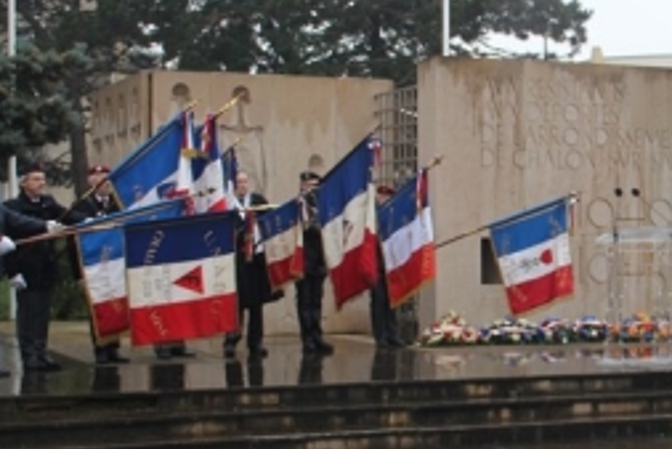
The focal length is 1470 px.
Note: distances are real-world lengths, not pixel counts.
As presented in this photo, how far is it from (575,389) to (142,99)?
311 inches

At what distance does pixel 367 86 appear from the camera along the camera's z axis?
65.1ft

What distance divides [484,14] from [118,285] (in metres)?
27.3

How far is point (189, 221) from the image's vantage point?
1331cm

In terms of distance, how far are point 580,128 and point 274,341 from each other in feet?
16.0

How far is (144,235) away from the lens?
1324cm

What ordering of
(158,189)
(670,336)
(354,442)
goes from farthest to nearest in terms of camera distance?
1. (670,336)
2. (158,189)
3. (354,442)

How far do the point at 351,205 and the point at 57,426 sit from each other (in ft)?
17.4

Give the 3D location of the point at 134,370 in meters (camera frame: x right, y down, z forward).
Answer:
(-1.80, 1.31, 13.48)

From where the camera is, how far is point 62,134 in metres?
21.3

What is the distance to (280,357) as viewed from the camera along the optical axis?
49.5 ft

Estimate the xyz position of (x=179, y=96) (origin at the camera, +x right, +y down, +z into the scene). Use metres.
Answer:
(-1.92, -1.58, 18.55)

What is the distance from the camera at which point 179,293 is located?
44.0ft

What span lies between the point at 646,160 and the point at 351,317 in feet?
14.6

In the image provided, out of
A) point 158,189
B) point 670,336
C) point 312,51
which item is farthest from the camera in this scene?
point 312,51

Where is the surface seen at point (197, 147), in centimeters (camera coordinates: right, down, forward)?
(-136, -77, 1490)

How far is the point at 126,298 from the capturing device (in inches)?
521

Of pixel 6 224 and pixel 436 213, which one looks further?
pixel 436 213

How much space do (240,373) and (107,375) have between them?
44.7 inches

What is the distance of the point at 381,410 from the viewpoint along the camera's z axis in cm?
1207

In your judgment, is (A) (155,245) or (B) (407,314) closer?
(A) (155,245)

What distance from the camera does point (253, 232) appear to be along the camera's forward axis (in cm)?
1539

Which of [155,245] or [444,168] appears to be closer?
[155,245]
